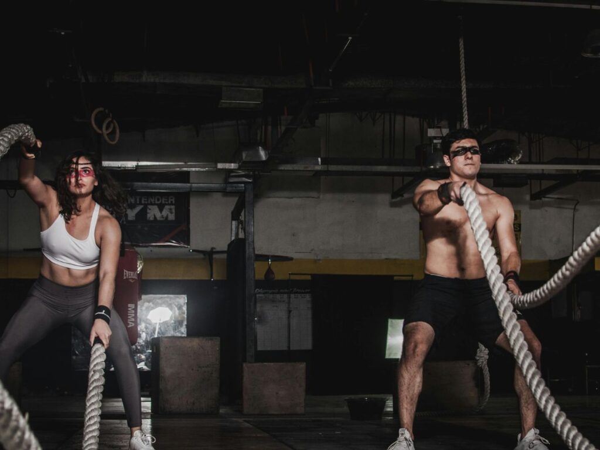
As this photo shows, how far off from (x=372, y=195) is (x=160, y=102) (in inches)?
158

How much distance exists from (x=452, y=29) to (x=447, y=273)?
3481mm

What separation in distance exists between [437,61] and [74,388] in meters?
7.66

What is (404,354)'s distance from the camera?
354 cm

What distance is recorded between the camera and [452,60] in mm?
7066

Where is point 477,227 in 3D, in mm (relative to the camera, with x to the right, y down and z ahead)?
(613, 7, 2572)

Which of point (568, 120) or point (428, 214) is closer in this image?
point (428, 214)

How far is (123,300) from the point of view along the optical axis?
25.2 feet

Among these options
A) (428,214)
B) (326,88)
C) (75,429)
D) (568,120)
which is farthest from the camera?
(568,120)

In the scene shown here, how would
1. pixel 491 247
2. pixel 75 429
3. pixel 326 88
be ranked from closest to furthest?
pixel 491 247, pixel 75 429, pixel 326 88

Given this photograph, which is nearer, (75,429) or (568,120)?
(75,429)

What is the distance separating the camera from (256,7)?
622 cm

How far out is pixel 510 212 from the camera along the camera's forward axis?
3.80m

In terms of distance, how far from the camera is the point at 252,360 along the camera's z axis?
7.34 meters

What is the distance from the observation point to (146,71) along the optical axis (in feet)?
22.1

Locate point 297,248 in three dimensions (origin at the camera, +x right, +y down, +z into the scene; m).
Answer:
(-0.04, 0.37, 12.00)

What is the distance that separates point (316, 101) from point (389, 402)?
444 centimetres

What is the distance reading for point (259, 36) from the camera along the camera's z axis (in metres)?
6.77

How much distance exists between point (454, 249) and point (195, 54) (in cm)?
411

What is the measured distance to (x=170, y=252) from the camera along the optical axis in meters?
11.8

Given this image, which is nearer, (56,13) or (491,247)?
(491,247)

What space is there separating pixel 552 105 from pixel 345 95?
254 cm

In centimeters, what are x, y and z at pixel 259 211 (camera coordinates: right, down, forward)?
(-65, -22, 1197)
